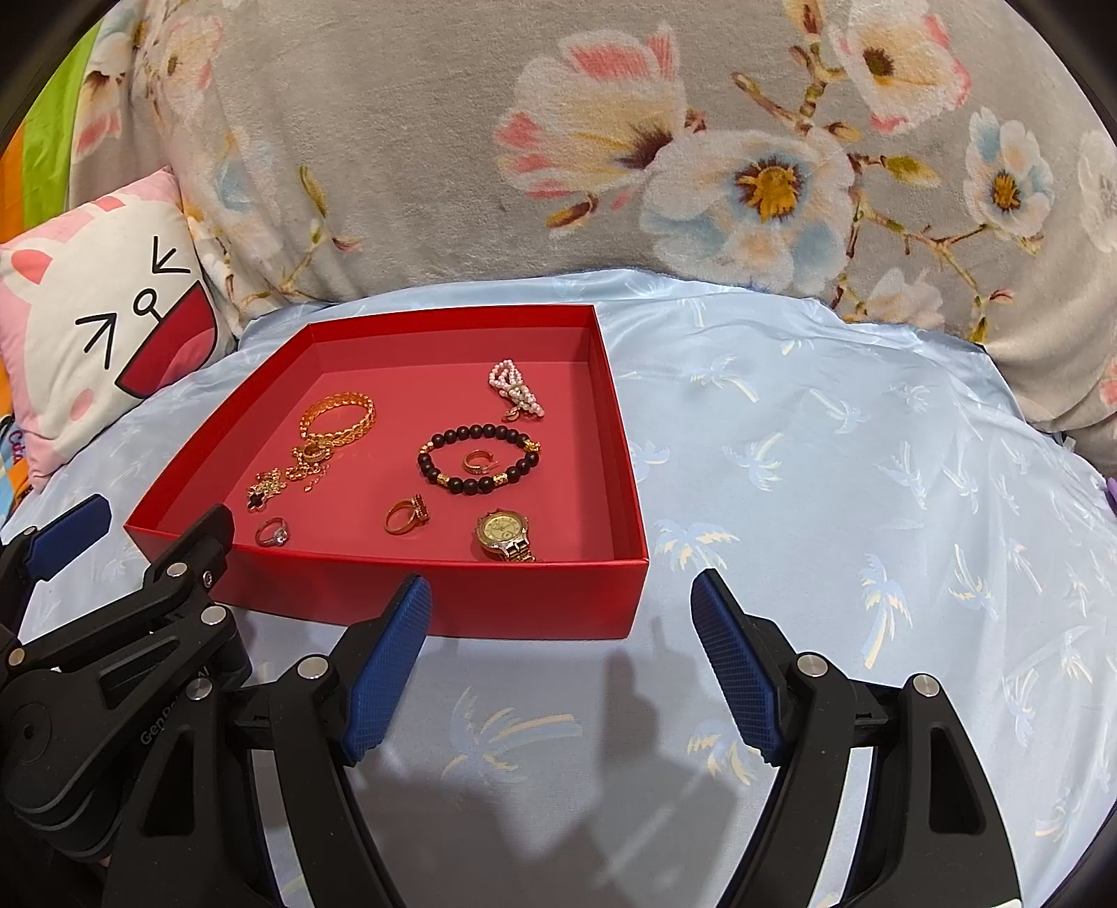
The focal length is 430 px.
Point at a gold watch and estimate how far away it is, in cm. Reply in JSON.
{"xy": [502, 531], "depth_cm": 18.7}
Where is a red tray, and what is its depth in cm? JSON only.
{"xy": [424, 367], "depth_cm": 33.4}
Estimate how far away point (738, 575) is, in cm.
18.2
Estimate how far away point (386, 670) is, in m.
0.08
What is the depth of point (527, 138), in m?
0.32
